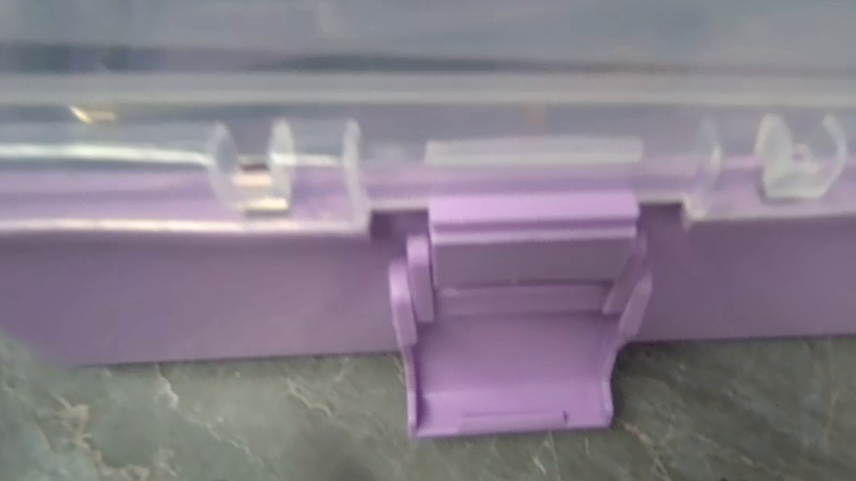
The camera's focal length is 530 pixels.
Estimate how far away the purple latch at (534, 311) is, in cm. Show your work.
True size ≈ 4.8 cm
Opposite edges: (393, 319), (646, 305)
Size in the image = √((646 - 393)² + (319 - 305)²) = 253 px
Distance = focal length · true size / size in the image = 530 · 4.8 / 253 = 10.1 cm
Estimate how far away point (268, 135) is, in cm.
7.9
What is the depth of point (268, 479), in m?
0.12
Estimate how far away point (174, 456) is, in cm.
12.8
